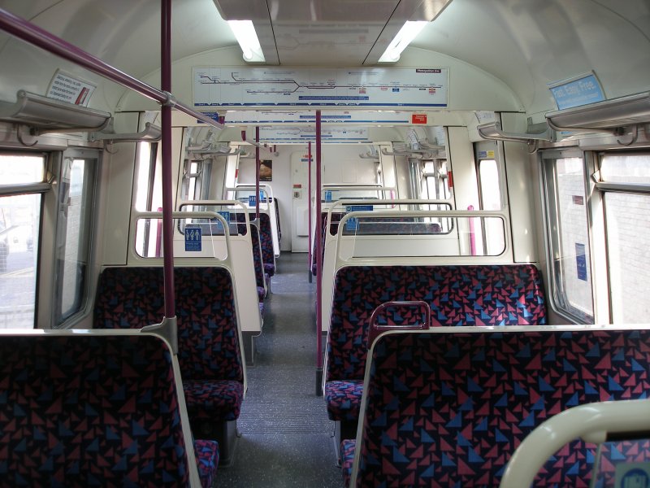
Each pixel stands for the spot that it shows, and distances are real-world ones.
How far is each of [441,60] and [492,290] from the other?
1847 mm

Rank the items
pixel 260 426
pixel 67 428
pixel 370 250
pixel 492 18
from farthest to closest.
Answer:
pixel 370 250
pixel 260 426
pixel 492 18
pixel 67 428

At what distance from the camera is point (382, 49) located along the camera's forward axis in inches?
140

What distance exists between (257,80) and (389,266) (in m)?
1.81

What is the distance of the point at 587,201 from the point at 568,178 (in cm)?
45

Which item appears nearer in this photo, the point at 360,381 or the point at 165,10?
the point at 165,10

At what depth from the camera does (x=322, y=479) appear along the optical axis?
3078 millimetres

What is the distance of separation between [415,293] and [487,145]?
2.35 metres

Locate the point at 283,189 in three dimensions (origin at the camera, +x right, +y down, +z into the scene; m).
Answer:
(-1.03, -1.33, 12.53)

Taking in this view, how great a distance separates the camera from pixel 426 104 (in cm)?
404

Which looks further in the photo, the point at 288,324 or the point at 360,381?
the point at 288,324

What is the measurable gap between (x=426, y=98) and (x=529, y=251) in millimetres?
1548

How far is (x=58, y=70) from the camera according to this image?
2783 mm

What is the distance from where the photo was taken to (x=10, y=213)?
9.59ft

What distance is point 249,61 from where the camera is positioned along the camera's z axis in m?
3.96

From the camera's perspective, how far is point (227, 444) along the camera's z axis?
3.21 m

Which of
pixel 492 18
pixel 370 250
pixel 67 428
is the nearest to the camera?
pixel 67 428

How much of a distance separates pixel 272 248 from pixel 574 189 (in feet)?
17.7

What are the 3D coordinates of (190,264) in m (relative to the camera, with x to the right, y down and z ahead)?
(-0.98, 0.15, 3.71)

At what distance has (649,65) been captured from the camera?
2363 millimetres

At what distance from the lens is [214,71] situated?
13.0 feet

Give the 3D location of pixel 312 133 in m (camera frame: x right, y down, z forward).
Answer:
(-0.21, -1.85, 8.60)

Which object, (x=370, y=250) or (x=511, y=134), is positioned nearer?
(x=511, y=134)
